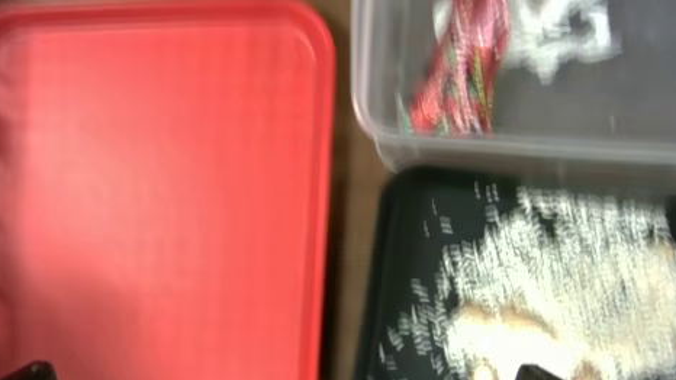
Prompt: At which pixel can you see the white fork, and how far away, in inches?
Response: I can't spot any white fork.

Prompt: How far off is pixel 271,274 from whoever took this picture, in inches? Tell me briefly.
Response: Depth: 12.8 in.

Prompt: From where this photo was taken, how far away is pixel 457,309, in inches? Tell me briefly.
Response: Its depth is about 12.2 in.

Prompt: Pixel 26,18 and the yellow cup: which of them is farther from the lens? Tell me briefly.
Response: I can't see the yellow cup here.

